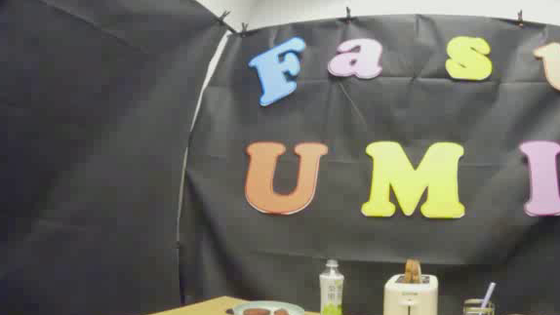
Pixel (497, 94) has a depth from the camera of 92.7 cm.
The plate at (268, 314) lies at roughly 78.1 cm from the camera.
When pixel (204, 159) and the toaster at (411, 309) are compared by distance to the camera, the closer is the toaster at (411, 309).
